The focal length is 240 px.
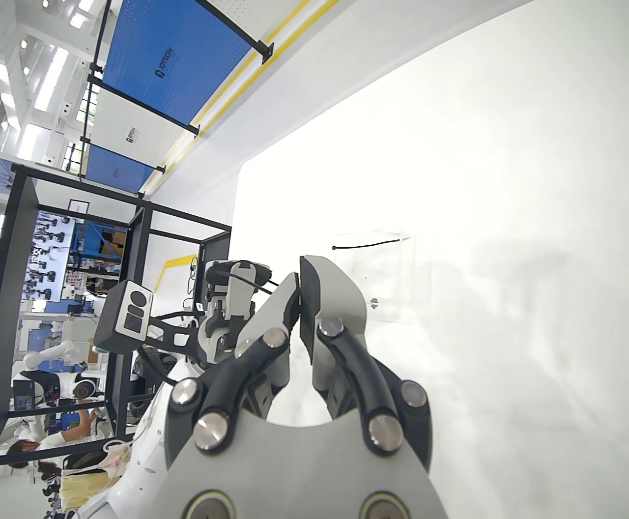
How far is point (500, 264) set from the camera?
0.759 ft

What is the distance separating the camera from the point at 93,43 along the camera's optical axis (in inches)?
98.17

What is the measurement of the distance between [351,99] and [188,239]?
123.2cm

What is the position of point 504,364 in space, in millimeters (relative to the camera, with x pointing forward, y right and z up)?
(213, 190, -108)

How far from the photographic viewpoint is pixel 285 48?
204.3cm

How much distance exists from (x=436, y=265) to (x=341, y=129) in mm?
297

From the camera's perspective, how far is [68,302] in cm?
323.6

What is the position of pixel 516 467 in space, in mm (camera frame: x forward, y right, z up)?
(187, 191, -195)

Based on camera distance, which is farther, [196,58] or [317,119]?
[196,58]

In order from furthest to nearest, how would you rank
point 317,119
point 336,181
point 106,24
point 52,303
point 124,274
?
point 52,303 > point 106,24 > point 124,274 > point 317,119 > point 336,181

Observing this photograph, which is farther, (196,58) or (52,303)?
(52,303)

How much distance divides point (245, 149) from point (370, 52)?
1243 mm

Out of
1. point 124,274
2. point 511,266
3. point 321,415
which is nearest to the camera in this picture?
point 511,266

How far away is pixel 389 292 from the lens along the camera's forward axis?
1.008 ft

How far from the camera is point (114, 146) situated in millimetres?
3200

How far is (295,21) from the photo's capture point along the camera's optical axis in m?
2.00

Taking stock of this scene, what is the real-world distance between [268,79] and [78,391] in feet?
9.83

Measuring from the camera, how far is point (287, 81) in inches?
74.94

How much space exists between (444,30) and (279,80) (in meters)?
1.36

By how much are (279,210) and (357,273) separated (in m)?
0.24

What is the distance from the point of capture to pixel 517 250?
8.80 inches

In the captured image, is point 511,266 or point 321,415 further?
point 321,415

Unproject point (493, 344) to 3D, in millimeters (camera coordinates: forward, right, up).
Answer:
(223, 184, -92)
